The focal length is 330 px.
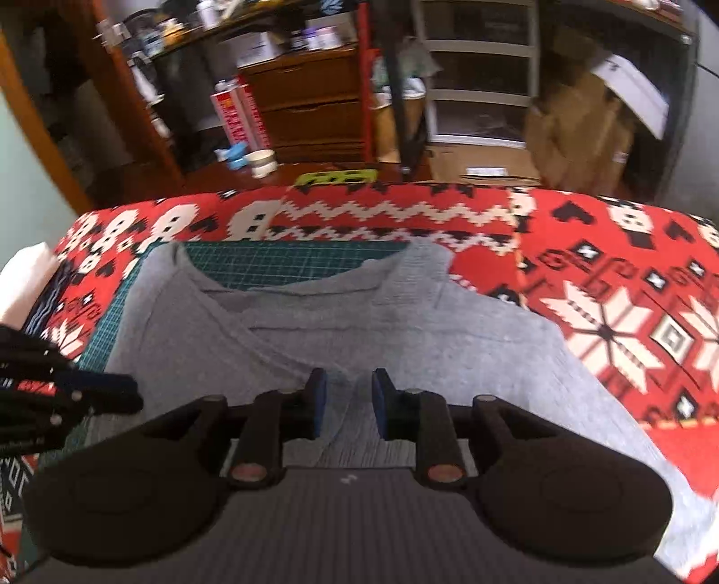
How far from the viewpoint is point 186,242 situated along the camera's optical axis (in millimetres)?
321

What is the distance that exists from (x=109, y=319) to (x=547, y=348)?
371 mm

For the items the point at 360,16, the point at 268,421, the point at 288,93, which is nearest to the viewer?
the point at 268,421

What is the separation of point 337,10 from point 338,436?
1.153 m

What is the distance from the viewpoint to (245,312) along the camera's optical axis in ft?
0.738

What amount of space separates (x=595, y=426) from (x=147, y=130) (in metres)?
1.836

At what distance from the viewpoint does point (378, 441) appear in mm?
158

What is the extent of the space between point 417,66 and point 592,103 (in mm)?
617

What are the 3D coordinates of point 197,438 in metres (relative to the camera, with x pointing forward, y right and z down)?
(0.065, -0.034, 0.033)

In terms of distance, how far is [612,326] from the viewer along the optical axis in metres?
0.170

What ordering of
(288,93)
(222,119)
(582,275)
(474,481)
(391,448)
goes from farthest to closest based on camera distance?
(222,119) > (288,93) > (582,275) > (391,448) > (474,481)

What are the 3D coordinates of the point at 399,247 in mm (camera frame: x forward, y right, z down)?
(252, 40, -35)

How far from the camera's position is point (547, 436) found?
62mm

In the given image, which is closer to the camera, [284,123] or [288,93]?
[288,93]

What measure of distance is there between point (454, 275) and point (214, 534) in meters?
0.217

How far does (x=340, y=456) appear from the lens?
156 millimetres

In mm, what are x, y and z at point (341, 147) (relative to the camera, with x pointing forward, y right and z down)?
(1249, -21, -584)

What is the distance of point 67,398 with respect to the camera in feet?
0.446

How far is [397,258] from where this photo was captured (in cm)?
22.7

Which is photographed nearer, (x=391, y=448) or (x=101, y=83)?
(x=391, y=448)

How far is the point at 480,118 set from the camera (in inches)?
45.21

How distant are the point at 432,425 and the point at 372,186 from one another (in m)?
0.279

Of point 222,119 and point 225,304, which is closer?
point 225,304
